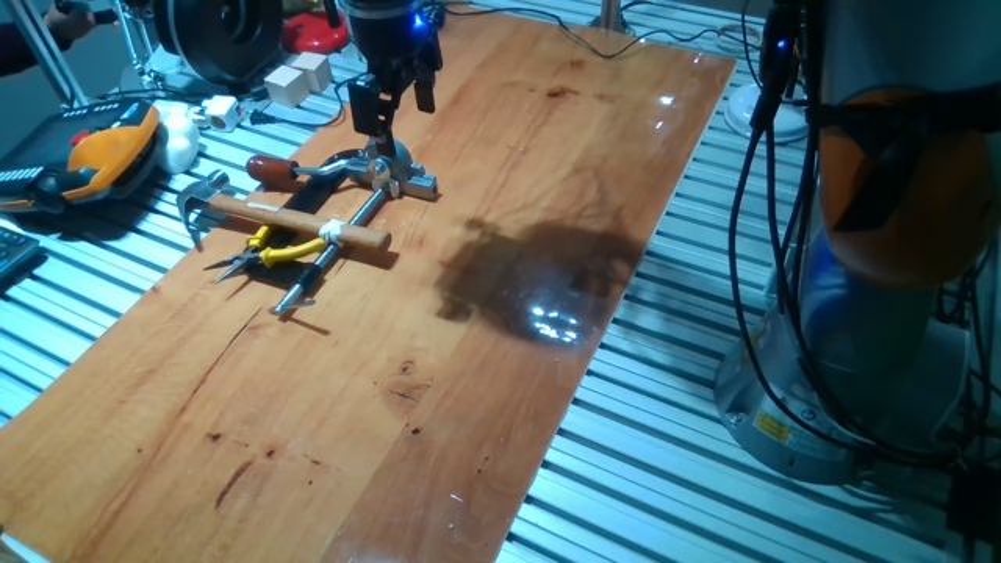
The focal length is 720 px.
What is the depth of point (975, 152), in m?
0.46
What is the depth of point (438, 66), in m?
0.83
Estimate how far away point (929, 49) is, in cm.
45.0
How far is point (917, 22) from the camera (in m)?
0.45
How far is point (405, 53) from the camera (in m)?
0.73
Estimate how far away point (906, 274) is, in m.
0.50
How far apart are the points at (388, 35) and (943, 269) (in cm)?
52.0
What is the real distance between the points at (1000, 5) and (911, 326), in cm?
30.4
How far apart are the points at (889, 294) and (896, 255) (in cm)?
3.6
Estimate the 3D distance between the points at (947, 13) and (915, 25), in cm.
1.7
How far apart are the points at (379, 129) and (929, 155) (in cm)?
50.6
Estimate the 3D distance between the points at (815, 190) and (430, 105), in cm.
46.9
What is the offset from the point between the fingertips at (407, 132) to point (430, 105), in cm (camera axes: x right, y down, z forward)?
2.6, -3.5, 1.5
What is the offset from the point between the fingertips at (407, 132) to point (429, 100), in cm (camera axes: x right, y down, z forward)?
2.4, -3.9, 1.0
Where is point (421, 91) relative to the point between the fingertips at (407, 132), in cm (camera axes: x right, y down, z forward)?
1.6, -4.9, 0.6
